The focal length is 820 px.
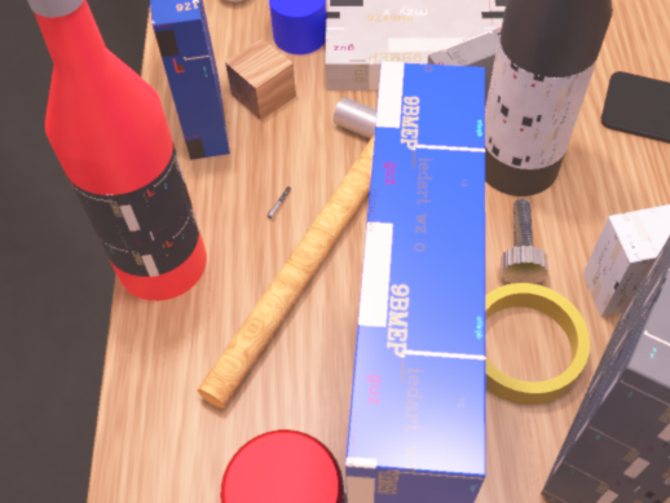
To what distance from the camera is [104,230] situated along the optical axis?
1.962 ft

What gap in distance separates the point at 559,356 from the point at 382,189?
0.321 metres

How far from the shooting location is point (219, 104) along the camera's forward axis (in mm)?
701

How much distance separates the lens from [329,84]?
79.1cm

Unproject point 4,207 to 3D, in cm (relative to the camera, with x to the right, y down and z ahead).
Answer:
(-65.6, -8.7, 164.6)

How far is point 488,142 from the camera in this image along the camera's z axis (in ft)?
2.290

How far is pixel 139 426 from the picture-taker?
62.4cm

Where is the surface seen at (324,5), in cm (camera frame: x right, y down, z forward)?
(-1.1, -23.8, 79.3)

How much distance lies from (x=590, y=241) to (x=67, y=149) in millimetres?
431

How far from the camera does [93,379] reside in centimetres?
144.7

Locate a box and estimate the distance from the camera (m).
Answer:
[421, 320], 0.350 m

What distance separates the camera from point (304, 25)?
0.791m

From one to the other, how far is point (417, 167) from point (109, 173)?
0.765ft

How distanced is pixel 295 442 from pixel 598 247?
0.915 feet

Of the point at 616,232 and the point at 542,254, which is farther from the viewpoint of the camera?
the point at 542,254

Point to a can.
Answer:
(282,494)

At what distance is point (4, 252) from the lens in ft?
5.217
